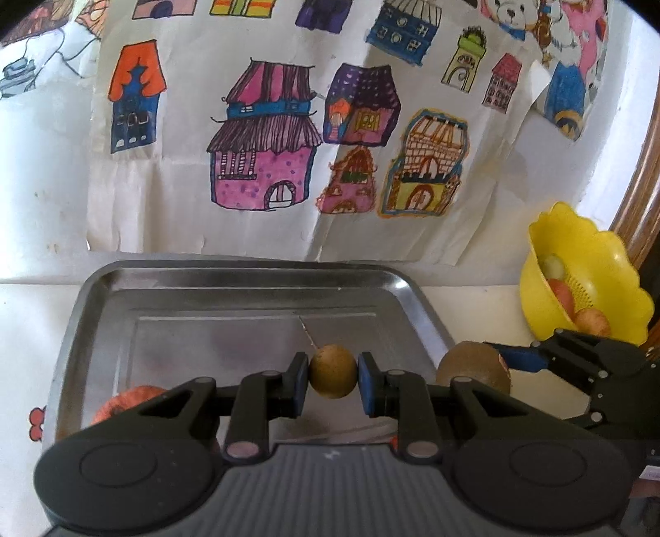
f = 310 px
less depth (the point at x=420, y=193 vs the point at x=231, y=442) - the point at x=231, y=442
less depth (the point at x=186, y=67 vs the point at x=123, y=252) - the point at x=186, y=67
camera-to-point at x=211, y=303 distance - 0.233 m
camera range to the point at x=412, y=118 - 0.212 m
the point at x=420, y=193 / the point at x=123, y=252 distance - 0.266 m
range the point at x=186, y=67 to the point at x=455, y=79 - 0.208 m
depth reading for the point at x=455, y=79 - 0.197 m
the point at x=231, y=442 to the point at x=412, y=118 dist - 0.244 m
